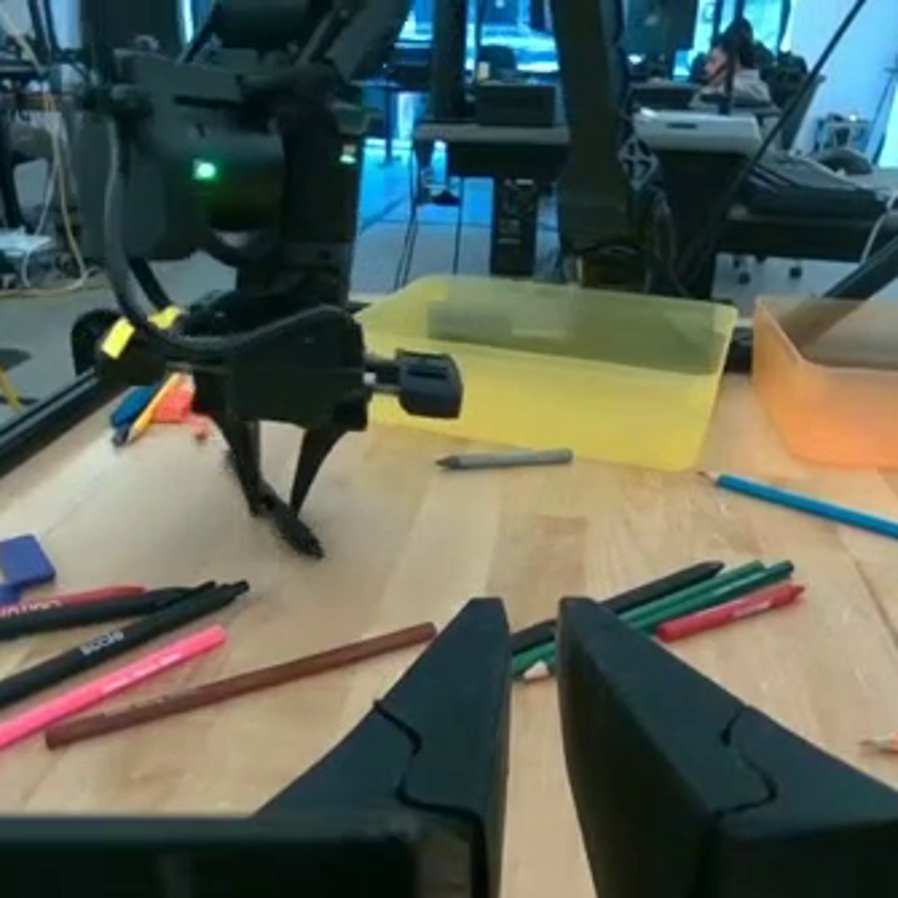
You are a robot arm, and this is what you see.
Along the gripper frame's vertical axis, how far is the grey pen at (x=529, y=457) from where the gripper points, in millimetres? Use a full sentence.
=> In gripper coordinates, the vertical correction needed to align with the grey pen at (x=529, y=457) is 112 mm down.
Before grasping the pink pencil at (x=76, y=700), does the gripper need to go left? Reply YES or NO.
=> YES
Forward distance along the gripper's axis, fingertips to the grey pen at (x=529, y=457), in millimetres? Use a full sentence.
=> Counting only the direction the gripper points, the grey pen at (x=529, y=457) is ahead of the jaw tips by 432 mm.
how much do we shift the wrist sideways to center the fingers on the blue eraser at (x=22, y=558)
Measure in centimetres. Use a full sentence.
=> The horizontal offset in the image from the tool tip to the blue eraser at (x=22, y=558) is 22.4 cm to the left.
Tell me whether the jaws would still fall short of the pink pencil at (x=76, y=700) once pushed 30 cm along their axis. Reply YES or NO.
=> NO
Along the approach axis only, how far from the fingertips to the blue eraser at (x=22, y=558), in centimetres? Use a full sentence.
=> To be level with the blue eraser at (x=22, y=558), the gripper must still advance 29.2 cm.
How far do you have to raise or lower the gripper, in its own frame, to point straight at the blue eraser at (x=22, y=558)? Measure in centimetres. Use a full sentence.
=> The up/down offset of the blue eraser at (x=22, y=558) from the tool axis, in the end effector's frame, is 12.1 cm down.
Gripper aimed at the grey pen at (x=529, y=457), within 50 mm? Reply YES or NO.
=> NO
